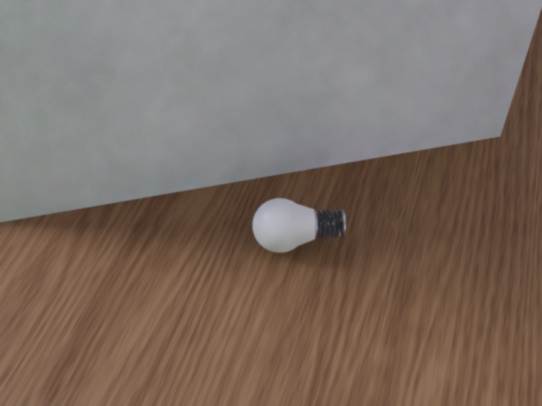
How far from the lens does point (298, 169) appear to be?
0.338 metres

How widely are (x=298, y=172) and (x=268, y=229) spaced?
0.173 feet

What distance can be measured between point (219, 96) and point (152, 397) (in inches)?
4.53

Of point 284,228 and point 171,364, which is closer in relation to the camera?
point 171,364

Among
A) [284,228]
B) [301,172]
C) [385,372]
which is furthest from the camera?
[301,172]

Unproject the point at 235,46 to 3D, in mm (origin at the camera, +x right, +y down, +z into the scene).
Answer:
(-13, -57, 283)

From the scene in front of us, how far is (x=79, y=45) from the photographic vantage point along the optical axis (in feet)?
0.870

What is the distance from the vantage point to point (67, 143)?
0.965 ft

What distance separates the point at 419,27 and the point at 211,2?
0.278 ft

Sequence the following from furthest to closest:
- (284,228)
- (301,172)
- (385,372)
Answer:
(301,172), (284,228), (385,372)

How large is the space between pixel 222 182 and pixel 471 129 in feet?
0.380

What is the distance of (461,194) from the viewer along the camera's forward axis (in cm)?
33.1

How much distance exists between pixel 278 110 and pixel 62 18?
94 millimetres

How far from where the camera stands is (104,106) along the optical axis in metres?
0.286

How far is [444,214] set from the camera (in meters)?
0.323

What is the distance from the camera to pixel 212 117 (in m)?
0.304

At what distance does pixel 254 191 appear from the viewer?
0.330 m

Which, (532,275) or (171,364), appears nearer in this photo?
(171,364)

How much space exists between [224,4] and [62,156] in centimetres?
8.8

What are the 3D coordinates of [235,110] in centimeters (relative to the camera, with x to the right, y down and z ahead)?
(-1.4, -3.7, 30.5)

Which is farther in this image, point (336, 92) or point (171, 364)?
point (336, 92)

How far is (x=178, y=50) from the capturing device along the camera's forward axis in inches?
10.92

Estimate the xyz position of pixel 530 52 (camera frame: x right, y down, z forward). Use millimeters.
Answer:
(136, -79, 405)
